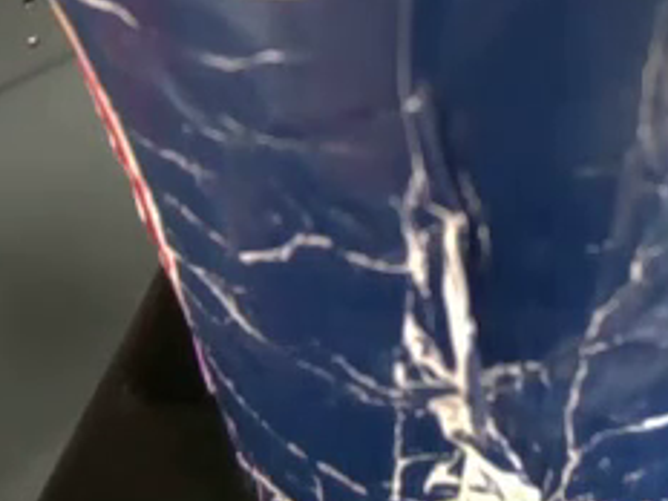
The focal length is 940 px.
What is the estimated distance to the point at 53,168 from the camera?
393mm

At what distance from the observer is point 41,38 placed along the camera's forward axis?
16.19 inches

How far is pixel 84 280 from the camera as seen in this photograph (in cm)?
36.4

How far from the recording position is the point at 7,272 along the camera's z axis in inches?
14.15

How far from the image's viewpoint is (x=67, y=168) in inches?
15.52

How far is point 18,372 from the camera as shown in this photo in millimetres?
336
